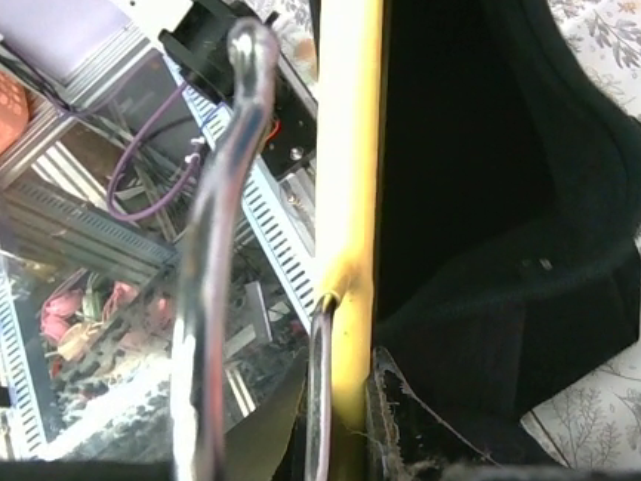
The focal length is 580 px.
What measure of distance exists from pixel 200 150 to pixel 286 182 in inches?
5.55

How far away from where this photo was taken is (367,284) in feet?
0.373

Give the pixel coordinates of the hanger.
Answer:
(350, 142)

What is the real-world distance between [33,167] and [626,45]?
0.781m

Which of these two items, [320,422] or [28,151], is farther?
[28,151]

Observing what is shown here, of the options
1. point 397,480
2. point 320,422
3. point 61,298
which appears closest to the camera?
point 397,480

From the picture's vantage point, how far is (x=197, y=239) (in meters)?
0.066

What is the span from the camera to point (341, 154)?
0.112 m

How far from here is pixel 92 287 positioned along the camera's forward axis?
2.345 ft

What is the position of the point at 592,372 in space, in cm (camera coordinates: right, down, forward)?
(20.8, 10.0, 42.6)

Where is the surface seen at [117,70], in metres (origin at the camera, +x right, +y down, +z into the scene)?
(-0.291, -0.244, 0.862)

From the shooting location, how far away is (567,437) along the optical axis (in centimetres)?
41.8

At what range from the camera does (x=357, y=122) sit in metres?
0.111

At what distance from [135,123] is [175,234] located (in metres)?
0.227

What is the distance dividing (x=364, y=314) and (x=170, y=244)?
1.960 ft

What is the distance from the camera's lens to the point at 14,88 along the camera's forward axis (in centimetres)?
87.3

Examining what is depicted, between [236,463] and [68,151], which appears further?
[68,151]

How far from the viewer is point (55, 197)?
2.689 ft
